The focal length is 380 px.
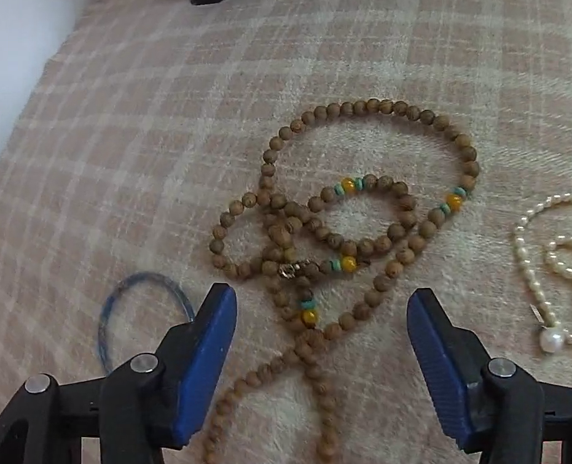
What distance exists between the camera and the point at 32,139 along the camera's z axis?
0.970ft

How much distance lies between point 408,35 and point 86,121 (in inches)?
9.39

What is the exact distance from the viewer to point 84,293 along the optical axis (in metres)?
0.200

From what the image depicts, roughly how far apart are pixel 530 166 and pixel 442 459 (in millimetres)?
115

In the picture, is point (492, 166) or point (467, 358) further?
point (492, 166)

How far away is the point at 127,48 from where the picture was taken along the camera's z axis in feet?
0.898

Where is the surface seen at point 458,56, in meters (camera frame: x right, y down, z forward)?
(0.081, -0.082, 0.152)

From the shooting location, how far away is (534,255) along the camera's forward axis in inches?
4.53

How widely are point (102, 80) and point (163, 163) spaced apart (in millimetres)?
139

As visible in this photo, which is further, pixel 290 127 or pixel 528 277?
pixel 290 127

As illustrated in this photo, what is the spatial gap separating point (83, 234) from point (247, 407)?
14.9 centimetres

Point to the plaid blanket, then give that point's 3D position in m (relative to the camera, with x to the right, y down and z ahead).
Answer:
(528,73), at (0.109, -0.069, 0.134)

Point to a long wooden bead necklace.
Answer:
(344, 251)

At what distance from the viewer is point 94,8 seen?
352mm

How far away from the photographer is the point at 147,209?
197 millimetres

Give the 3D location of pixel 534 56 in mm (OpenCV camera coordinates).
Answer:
(116, -80, 135)

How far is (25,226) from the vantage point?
252 mm

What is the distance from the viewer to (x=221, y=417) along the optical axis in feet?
0.475

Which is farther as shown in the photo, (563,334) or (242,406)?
(242,406)
